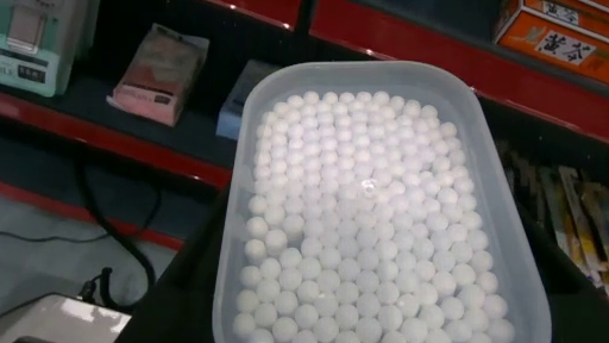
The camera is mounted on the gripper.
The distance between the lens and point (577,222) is 754 millimeters.
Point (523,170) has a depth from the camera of 779 millimeters.
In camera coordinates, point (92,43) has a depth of 798 millimeters.
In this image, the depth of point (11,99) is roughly 719 millimeters.
